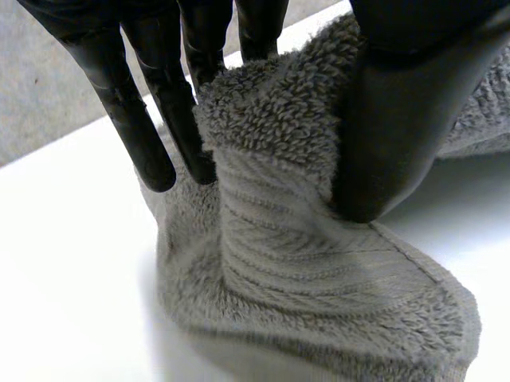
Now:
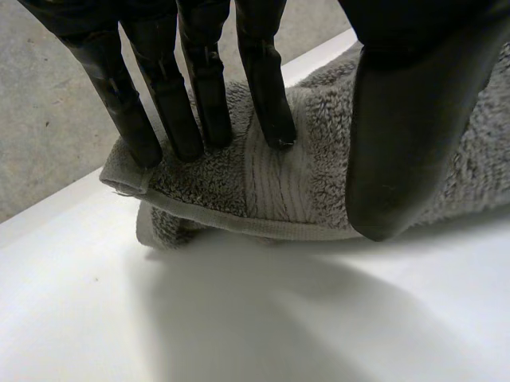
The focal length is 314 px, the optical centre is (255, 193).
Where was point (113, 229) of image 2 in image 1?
[94, 182]
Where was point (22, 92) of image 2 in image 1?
[12, 49]
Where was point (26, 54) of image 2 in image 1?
[15, 12]
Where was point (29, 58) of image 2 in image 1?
[18, 16]
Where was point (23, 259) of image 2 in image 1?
[19, 202]
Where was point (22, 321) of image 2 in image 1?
[23, 246]
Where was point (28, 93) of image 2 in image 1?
[17, 50]
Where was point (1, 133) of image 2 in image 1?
out of view
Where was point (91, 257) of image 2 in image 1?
[75, 203]
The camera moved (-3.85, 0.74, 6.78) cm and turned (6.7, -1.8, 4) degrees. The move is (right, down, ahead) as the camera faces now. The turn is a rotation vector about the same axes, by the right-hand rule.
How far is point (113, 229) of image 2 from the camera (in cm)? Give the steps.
Match in image 1: (94, 182)
Lens distortion: small
Without the rotation = (94, 182) rotated by (-6.7, 1.8, -4) degrees = (106, 229)
Disparity in x = 106 - 113 = -7 px, too small to triangulate
Depth by eye ≈ 27.9 cm
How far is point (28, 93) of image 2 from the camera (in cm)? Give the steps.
Match in image 1: (17, 50)
Lens distortion: small
Without the rotation = (17, 50) rotated by (-6.7, 1.8, -4) degrees = (34, 110)
Disparity in y = 110 - 93 = 17 px
Pixels from centre = 110 - 193 = -83 px
Depth = (focal length · move down - pixels from centre · move ahead) / disparity = (314 · 0.74 - (-83) · 6.78) / 17 = (232.36 - (-562.74)) / 17 = 795.1 / 17 = 46.8 cm
